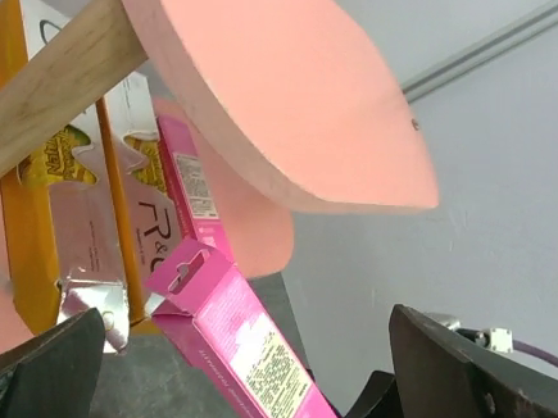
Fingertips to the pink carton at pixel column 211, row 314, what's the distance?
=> roughly 77 millimetres
